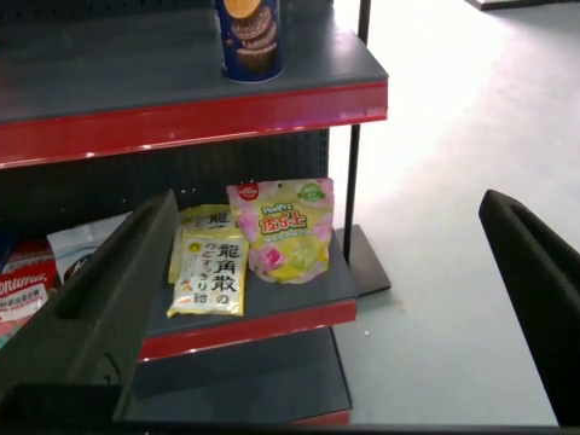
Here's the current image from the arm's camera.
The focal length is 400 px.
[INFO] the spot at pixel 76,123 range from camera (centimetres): 38.0
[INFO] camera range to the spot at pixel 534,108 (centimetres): 217.6
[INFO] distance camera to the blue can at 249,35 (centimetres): 37.3
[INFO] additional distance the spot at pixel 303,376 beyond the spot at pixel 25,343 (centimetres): 98.9
